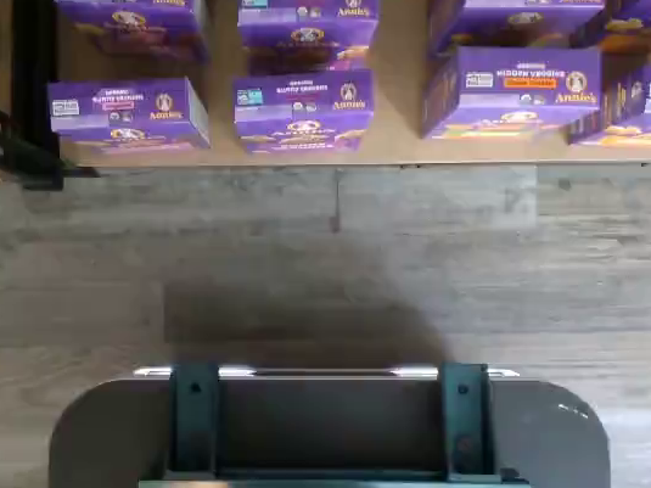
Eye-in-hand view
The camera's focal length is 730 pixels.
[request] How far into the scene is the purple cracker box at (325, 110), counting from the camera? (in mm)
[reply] 725 millimetres
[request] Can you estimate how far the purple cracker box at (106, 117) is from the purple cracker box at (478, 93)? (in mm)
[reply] 367 millimetres
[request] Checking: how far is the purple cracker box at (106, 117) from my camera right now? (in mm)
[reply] 730 millimetres
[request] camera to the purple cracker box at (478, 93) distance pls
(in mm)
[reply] 718 millimetres
